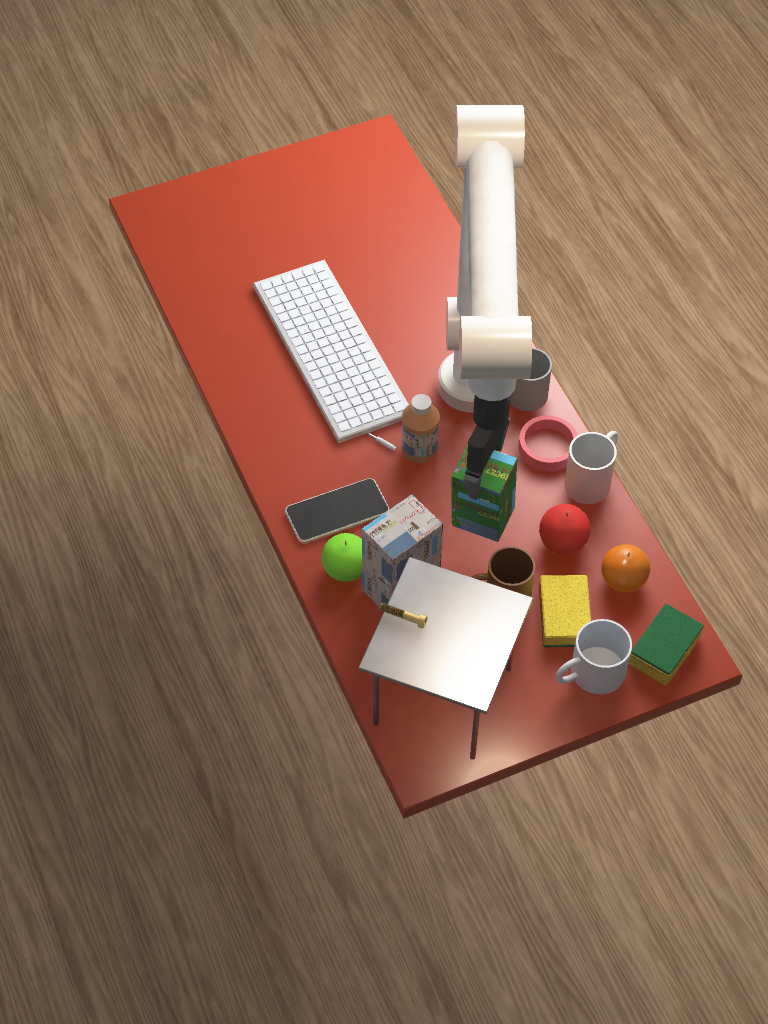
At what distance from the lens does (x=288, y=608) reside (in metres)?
3.600

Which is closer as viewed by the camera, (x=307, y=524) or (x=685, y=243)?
(x=307, y=524)

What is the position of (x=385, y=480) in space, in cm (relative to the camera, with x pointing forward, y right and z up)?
(280.1, 0.2, 4.9)

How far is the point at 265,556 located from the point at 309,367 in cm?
83.8

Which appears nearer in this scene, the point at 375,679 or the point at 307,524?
the point at 375,679

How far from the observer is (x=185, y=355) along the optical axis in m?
2.942

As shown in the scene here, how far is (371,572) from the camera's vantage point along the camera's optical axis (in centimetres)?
261.6

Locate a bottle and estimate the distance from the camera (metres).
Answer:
(420, 430), 2.753 metres

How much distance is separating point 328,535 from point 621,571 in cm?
44.6

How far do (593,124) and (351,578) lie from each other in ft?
6.859

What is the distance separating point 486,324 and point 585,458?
0.527m

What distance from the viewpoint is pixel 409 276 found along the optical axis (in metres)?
3.042

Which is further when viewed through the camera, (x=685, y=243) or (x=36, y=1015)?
(x=685, y=243)

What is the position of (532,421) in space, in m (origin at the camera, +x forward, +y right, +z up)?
(2.838, 0.233, 0.142)

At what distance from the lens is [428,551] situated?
258.4 centimetres

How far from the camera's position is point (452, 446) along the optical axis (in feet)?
9.315

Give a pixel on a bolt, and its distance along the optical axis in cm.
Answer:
(405,615), 243.8 cm

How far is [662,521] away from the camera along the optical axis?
372.4 centimetres

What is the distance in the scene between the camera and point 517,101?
4.433 metres
